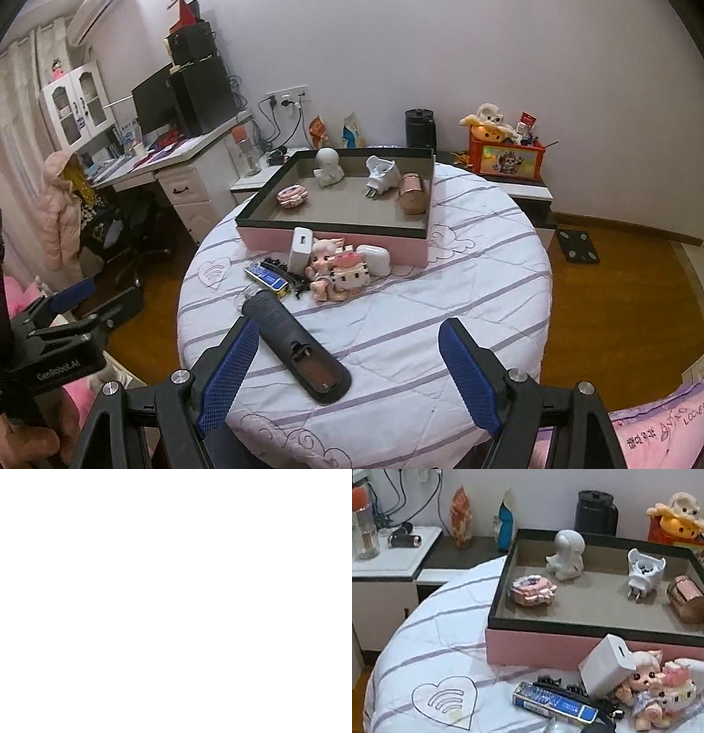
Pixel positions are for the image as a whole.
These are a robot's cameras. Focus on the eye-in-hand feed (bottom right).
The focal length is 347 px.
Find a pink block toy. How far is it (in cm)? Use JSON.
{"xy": [531, 589], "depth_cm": 42.7}
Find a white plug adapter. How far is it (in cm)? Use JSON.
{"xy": [644, 569], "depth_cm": 48.0}
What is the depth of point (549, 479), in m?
1.206
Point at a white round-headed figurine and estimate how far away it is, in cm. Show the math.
Location: (567, 551)
Edge pixels: (564, 581), (566, 530)
Size in the image = √((566 - 564)² + (581 - 530)²) = 51 px
Physical size ≈ 7.4 cm
Depth = focal length × physical size / size in the image = 347 × 7.4 / 51 = 50.3 cm
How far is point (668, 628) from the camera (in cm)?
42.0
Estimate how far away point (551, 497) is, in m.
1.251
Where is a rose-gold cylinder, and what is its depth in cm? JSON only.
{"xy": [687, 605], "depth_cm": 41.1}
